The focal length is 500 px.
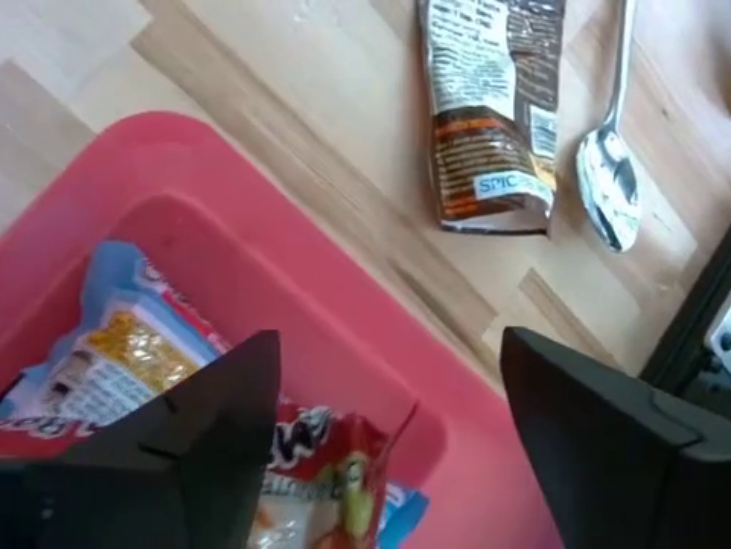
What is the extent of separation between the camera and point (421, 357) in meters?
0.223

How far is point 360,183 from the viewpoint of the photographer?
0.207m

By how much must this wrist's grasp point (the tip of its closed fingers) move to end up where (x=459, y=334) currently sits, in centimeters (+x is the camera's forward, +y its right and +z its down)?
(12.1, 3.5, 1.0)

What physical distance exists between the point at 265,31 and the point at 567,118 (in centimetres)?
15.0

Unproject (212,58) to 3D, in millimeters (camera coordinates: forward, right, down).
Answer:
(182, -57, -80)

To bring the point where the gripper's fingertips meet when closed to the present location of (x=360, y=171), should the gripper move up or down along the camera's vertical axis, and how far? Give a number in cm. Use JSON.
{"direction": "up", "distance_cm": 6.1}

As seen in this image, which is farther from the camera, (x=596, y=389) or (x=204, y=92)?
(x=204, y=92)

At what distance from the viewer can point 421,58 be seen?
0.705 feet

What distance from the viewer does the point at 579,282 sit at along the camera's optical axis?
10.07 inches

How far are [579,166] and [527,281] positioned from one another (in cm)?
5.9

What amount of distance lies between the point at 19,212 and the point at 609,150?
0.252m

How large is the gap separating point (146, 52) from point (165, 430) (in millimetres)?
156

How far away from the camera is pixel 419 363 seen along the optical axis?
0.732 feet

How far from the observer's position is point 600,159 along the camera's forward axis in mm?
241

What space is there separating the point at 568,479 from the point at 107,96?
17.8cm

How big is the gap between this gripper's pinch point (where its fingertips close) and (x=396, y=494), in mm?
104

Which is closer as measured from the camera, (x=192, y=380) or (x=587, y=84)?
(x=192, y=380)

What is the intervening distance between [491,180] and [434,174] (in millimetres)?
25

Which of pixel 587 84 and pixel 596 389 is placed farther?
pixel 587 84

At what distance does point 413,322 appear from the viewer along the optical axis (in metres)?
0.221

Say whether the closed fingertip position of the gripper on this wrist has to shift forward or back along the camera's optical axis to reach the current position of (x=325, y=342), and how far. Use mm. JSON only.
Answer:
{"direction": "forward", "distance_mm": 94}

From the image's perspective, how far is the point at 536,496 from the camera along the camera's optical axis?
25.3cm

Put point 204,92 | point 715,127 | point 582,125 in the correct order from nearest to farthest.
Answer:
1. point 204,92
2. point 582,125
3. point 715,127

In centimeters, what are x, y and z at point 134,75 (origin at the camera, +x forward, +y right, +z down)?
(17.2, -8.1, -7.0)

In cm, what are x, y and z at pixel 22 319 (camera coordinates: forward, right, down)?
(16.3, -11.5, 1.5)

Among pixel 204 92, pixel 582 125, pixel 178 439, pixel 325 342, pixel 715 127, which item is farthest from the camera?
pixel 715 127

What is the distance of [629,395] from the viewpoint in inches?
2.90
